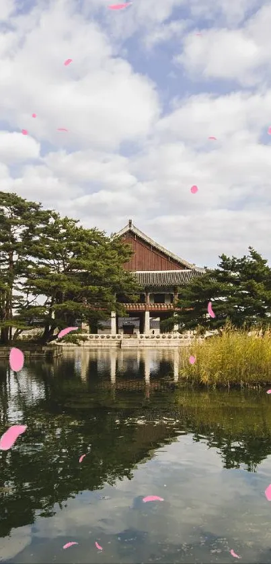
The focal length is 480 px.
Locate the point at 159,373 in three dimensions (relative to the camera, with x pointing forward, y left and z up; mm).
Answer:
(20359, -1009, -3919)

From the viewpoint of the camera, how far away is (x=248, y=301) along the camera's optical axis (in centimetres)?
2791

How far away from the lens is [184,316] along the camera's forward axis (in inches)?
1143

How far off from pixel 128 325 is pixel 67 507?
5448cm

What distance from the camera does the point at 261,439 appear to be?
872 centimetres

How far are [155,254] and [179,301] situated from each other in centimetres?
2470

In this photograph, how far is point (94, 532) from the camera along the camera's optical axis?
5.19 metres

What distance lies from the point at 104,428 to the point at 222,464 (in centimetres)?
302

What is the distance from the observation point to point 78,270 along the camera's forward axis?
1202 inches

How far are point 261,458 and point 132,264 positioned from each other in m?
46.0

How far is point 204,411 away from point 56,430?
149 inches

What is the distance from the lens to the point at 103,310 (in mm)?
31266

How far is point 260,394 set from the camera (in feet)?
45.8

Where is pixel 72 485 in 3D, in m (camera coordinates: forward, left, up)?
(6.54, 0.87, -2.80)

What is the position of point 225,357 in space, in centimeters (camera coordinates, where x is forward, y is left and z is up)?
(1493, -283, -239)

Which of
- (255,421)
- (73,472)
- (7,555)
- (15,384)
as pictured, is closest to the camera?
(7,555)

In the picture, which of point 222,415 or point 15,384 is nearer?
point 222,415

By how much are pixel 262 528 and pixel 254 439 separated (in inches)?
141

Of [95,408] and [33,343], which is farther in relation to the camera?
[33,343]

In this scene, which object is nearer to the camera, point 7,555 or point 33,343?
point 7,555

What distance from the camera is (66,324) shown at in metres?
28.6

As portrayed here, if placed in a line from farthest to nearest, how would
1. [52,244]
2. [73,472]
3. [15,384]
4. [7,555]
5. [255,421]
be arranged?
[52,244], [15,384], [255,421], [73,472], [7,555]

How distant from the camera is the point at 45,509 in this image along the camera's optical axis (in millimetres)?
5793
